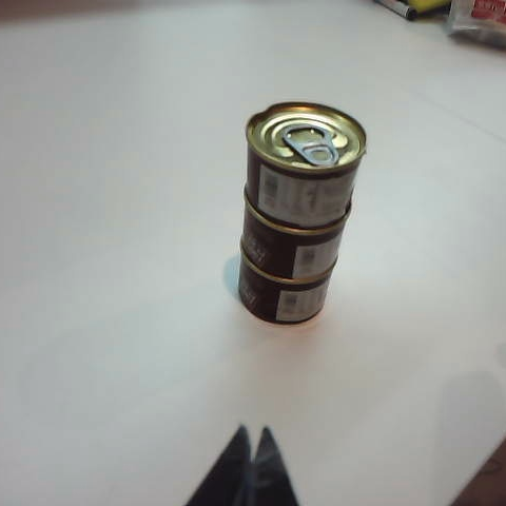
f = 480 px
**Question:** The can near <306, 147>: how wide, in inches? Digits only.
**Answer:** 1.9

